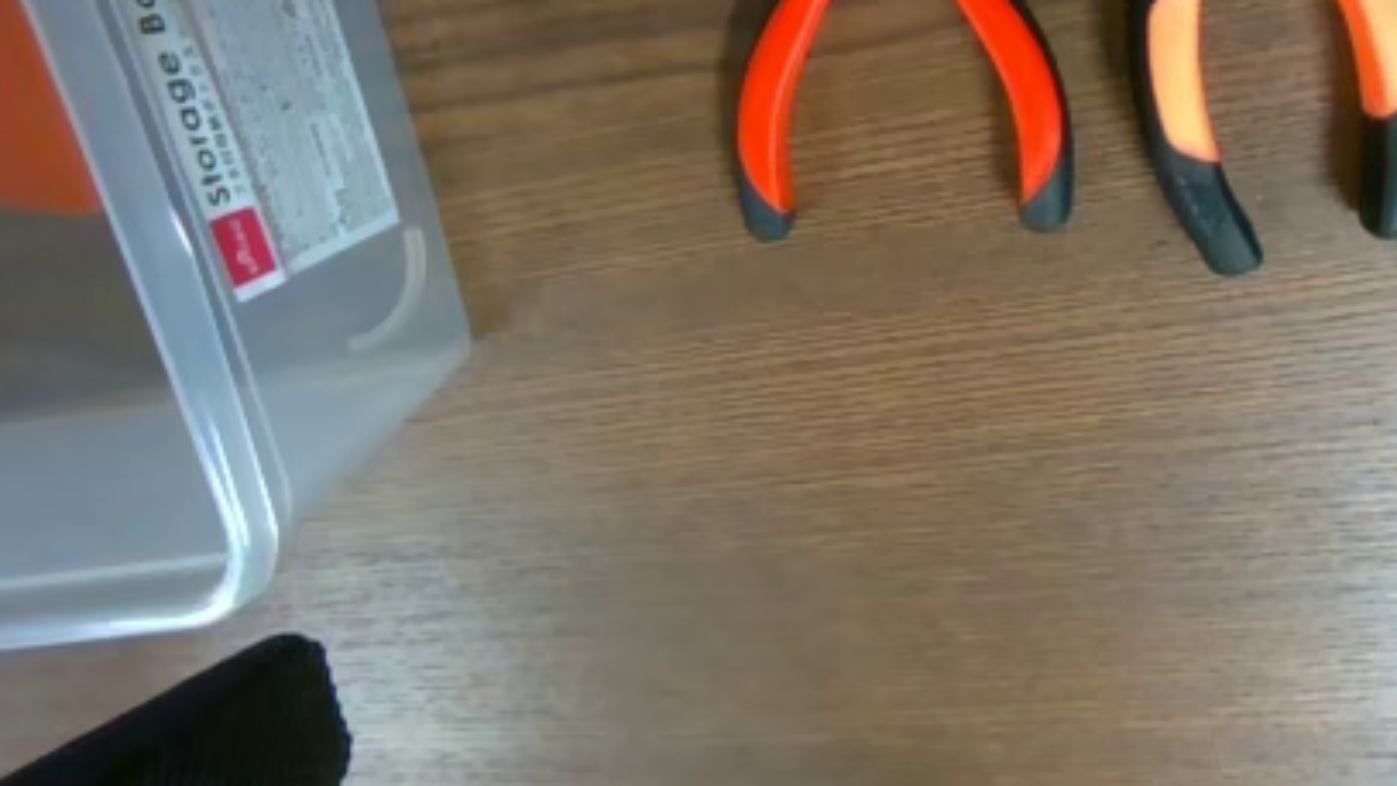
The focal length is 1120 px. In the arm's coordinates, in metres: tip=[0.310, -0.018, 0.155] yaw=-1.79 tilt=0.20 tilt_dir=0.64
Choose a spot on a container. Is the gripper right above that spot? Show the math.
Container: pixel (135, 259)
Spot straight below the gripper: (985, 230)
Offset right in the picture ≈ -0.125 m
Offset up in the picture ≈ 0.015 m (as if seen from straight overhead; perspective puts the point's pixel below the landing spot)
Picture right, in the arm's axes = (cos(yaw), sin(yaw)) = (cos(-1.79), sin(-1.79)) = (-0.217, -0.976)
Picture up, in the arm's axes = (-sin(yaw), cos(yaw)) = (0.976, -0.217)
Move = offset right · picture right + offset up · picture up = -0.125 · (-0.217, -0.976) + 0.015 · (0.976, -0.217) = (0.042, 0.119) m
New position = tip + move = (0.310, -0.018) + (0.042, 0.119) = (0.352, 0.101) m
Length of the move = √(0.042² + 0.119²) = 0.126 m
Lined up (within 0.02 m)? 0.126 ≥ 0.02, so no
